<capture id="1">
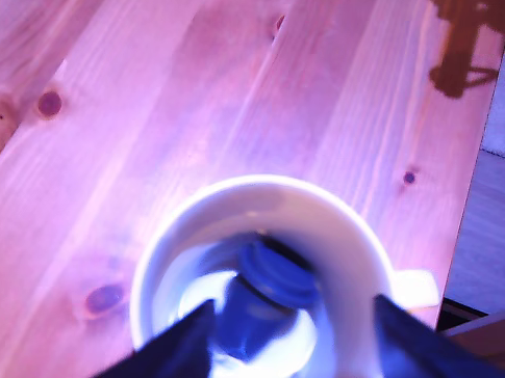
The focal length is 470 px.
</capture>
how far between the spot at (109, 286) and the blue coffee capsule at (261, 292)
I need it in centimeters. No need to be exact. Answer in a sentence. I get 8 centimetres.
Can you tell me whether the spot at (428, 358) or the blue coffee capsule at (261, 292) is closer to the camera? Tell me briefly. Should be the spot at (428, 358).
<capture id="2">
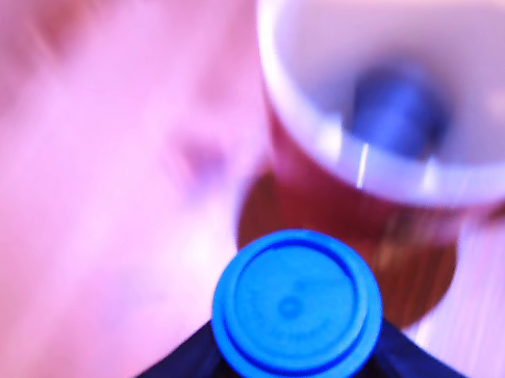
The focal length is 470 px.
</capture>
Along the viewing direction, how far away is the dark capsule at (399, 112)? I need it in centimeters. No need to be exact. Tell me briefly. Somewhere near 16 centimetres.
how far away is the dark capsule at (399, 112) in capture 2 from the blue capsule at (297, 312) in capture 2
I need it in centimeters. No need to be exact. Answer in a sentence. They're about 10 centimetres apart.
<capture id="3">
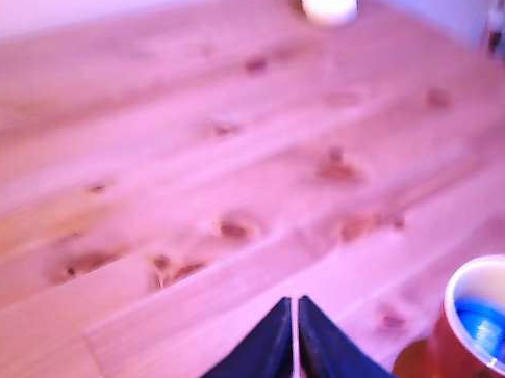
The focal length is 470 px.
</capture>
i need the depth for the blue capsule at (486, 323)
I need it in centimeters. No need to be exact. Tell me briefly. Estimated at 28 centimetres.
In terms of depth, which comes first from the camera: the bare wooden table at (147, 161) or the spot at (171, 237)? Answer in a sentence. That would be the spot at (171, 237).
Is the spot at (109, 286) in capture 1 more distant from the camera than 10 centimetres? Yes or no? Yes.
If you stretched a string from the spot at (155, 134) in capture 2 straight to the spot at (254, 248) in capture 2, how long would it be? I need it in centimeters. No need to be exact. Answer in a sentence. I'd say 11 centimetres.
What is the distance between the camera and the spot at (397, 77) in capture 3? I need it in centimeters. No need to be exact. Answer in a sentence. I'd say 61 centimetres.
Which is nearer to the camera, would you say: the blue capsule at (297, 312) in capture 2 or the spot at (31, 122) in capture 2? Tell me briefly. Closer: the blue capsule at (297, 312) in capture 2
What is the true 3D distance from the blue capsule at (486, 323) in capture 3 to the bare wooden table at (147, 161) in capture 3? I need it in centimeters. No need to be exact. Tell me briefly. Estimated: 34 centimetres.
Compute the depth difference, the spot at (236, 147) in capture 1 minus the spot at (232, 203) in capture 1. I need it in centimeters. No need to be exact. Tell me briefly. Close to 9 centimetres.
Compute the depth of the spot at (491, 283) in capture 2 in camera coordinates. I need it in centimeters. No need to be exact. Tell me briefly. Maybe 17 centimetres.
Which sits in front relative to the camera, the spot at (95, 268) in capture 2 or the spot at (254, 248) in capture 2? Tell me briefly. Going with the spot at (254, 248) in capture 2.
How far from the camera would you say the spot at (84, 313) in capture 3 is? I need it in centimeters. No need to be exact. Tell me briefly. Maybe 35 centimetres.
